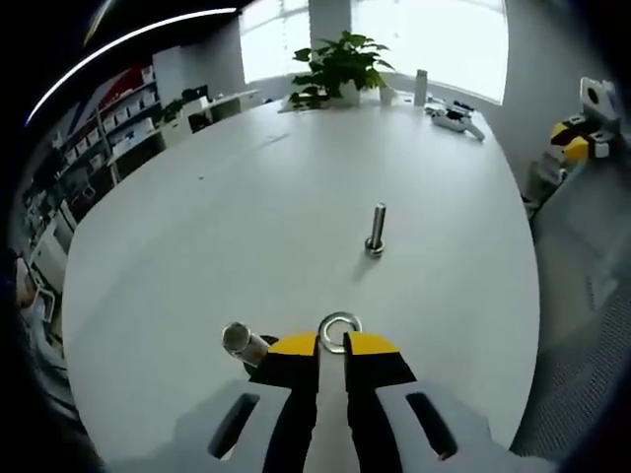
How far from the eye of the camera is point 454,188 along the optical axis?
0.983ft

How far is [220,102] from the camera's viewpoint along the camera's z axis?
223.5 cm

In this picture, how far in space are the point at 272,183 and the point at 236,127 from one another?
1.720 feet

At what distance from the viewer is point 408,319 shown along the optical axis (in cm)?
16.2

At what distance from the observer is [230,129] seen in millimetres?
639

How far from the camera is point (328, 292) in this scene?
186 millimetres

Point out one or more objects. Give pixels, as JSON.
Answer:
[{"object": "washer", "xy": [339, 332]}]

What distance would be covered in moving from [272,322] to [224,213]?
187 mm

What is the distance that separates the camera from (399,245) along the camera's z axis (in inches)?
8.66

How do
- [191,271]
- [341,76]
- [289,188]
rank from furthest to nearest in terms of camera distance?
[341,76]
[289,188]
[191,271]

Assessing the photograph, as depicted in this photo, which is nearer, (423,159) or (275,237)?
(275,237)

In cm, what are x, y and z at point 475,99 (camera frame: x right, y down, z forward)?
(157.8, -150.7, 142.7)

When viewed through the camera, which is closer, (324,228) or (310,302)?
(310,302)

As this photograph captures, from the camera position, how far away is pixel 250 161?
0.395 meters

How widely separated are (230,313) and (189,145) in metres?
0.726

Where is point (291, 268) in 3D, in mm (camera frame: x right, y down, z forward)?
(-37, 29, 206)

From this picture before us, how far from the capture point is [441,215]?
253 millimetres

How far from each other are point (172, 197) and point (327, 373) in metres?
0.417
